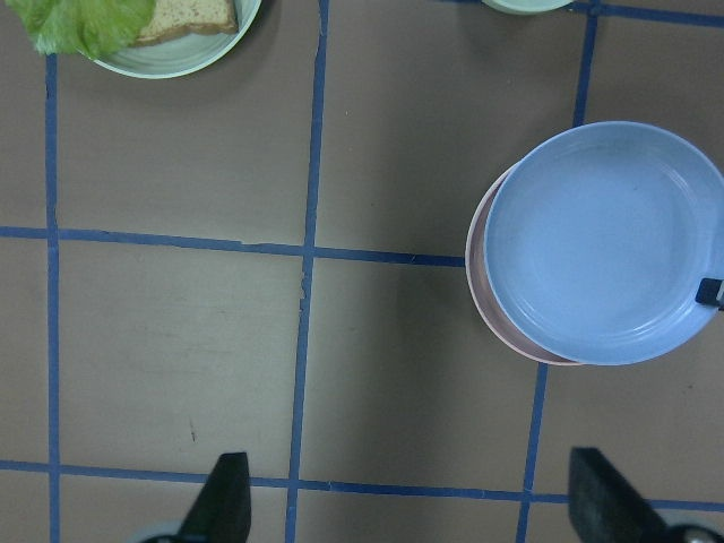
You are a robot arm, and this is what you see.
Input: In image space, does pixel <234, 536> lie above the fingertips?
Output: no
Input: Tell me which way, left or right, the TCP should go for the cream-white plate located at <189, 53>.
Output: left
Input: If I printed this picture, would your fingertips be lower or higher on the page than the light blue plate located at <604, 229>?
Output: lower
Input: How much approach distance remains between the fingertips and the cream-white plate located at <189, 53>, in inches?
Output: 13.0
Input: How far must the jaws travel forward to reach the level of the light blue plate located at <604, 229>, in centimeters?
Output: 31.5
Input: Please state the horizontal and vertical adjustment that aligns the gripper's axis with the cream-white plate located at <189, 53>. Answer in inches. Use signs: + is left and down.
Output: [6.7, -8.5]
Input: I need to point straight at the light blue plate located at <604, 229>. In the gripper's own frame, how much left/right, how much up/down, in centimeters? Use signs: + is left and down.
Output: [-19.7, -6.2]
